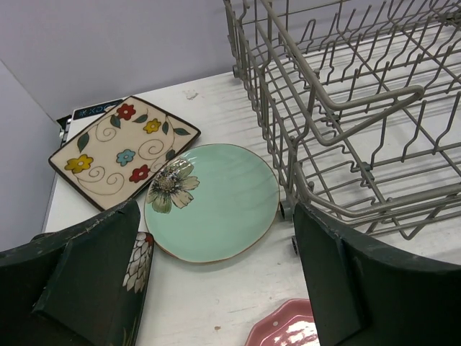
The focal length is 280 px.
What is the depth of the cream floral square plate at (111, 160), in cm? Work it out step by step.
Physical size ≈ 21.6 cm
Opposite edges: (77, 190), (164, 111)
Size in the image = √((164 - 77)² + (190 - 111)²) = 118 px
Depth = focal length × physical size / size in the image = 280 × 21.6 / 118 = 51.3 cm
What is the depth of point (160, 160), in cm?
48.9
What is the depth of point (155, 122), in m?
0.544
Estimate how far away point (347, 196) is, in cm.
39.3
